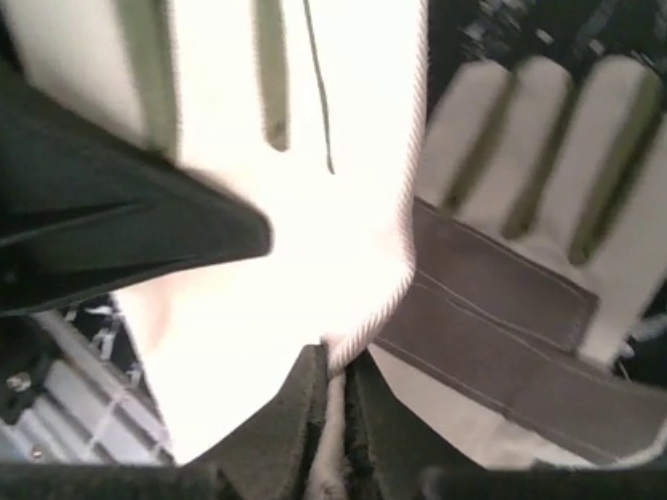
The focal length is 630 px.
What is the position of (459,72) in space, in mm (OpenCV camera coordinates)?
(66, -93, 334)

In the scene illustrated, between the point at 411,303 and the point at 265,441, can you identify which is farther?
the point at 411,303

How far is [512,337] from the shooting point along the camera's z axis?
293 mm

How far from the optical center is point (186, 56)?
160 mm

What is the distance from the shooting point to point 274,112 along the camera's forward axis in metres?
0.159

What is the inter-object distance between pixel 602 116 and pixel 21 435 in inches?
16.83

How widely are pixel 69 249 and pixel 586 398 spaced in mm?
218

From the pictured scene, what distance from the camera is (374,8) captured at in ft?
0.439

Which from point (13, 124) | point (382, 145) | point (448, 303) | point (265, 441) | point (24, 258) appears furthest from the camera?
point (448, 303)

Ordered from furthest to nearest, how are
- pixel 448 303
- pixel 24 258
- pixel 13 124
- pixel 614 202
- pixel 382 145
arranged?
pixel 448 303
pixel 614 202
pixel 24 258
pixel 13 124
pixel 382 145

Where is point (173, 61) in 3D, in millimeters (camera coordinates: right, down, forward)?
(-40, -48, 162)

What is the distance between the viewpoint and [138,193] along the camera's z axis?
0.566ft

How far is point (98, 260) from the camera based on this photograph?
185mm

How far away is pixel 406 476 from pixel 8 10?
15.2 centimetres

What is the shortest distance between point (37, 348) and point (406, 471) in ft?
1.422

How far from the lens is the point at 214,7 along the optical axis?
15.6cm

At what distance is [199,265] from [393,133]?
0.081 meters

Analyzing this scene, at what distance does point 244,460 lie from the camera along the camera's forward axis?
7.9 cm

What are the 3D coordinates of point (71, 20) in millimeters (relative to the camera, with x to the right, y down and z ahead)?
(-66, -58, 162)

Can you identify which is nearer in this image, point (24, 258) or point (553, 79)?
point (24, 258)

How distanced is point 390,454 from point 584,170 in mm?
235

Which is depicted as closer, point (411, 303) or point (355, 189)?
point (355, 189)

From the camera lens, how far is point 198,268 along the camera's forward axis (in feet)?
0.624
